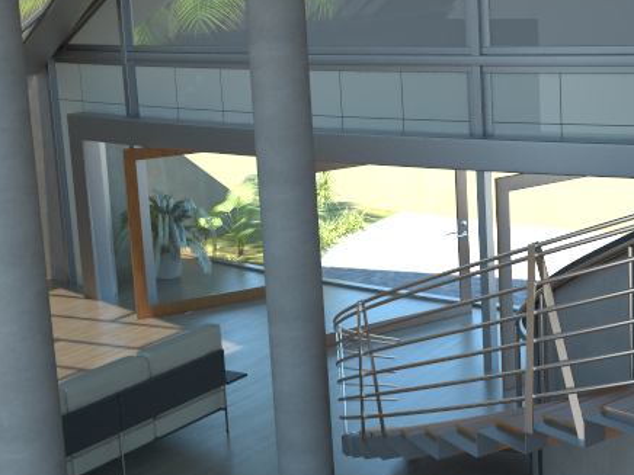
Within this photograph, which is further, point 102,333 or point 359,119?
point 102,333

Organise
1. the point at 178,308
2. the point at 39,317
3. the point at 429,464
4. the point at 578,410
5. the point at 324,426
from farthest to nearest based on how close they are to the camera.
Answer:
the point at 178,308
the point at 429,464
the point at 324,426
the point at 39,317
the point at 578,410

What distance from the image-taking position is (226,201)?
15223 mm

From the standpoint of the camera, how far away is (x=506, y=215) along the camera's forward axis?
37.6ft

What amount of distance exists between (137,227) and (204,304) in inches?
49.2

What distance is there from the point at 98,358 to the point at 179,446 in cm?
293

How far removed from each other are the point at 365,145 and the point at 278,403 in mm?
4289

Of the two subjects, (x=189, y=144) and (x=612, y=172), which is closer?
(x=612, y=172)

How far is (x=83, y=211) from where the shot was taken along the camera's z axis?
15.9 metres

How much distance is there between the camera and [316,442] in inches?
343

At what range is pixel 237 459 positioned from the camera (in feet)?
34.8

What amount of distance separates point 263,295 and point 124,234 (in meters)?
2.94

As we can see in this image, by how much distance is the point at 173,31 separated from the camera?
47.2 ft

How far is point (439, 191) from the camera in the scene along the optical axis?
13896 mm

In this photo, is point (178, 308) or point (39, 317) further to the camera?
point (178, 308)

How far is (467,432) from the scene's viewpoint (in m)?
5.99

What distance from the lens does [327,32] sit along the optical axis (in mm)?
12837

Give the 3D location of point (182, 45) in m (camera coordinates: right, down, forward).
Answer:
(-1.48, -2.12, 14.34)

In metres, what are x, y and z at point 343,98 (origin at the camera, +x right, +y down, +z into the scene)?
(0.27, -1.40, 12.87)

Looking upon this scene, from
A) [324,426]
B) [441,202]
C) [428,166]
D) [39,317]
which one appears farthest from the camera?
[441,202]

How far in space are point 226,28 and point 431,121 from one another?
9.17 feet

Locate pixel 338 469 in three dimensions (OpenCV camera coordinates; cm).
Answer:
(17, 183, 1023)

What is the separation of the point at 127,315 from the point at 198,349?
4.48 m
